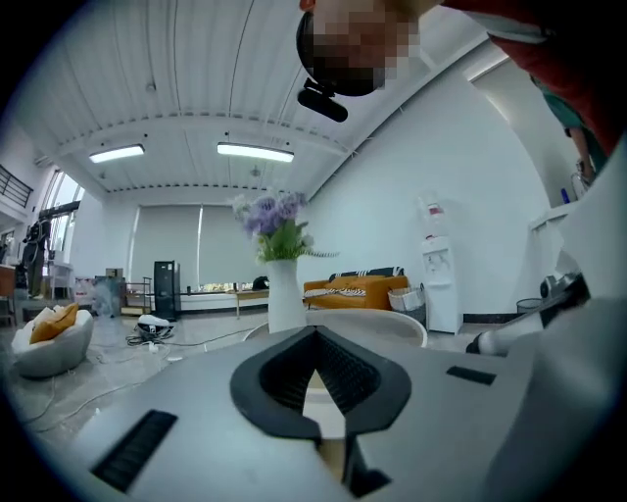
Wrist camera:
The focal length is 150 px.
Which of the vase near (286, 295) and the surface at (407, 209) is at the greater distance from the camera? Format: JSON
Answer: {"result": "surface at (407, 209)"}
Of the surface at (409, 251) and the surface at (370, 276), which lies nearer to the camera? Format: JSON
Answer: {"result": "surface at (409, 251)"}
How much distance separates the camera from the surface at (296, 156), in cm? Round it. Format: JSON
Answer: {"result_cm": 247}
